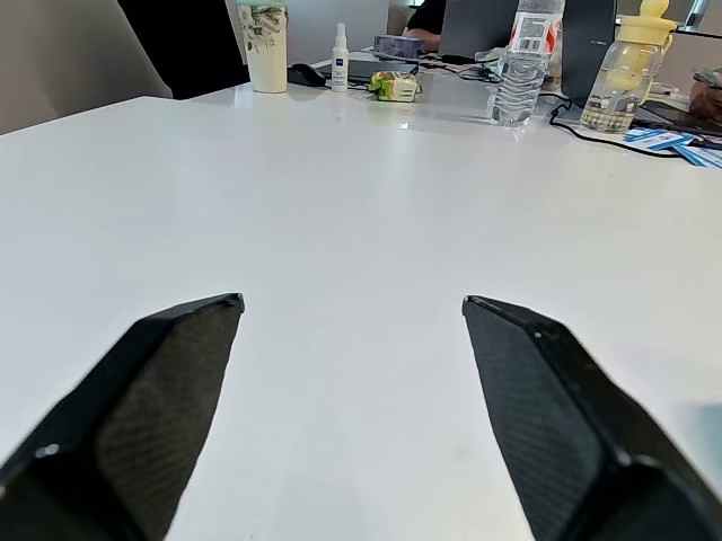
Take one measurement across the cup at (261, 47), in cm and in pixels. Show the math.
True size ≈ 7.3 cm
Endpoints: (245, 47), (285, 47)
Size in pixels = 285 - 245 = 40 px
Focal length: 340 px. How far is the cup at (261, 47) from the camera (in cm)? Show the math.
Distance from the camera = focal length × true size / size in pixels = 340 × 7.3 / 40 = 62.0 cm
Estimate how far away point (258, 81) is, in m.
0.67
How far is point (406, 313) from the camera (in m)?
0.20
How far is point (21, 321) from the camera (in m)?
0.19
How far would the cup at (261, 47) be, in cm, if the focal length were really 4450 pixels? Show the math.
Distance from the camera = focal length × true size / size in pixels = 4450 × 7.3 / 40 = 812.1 cm
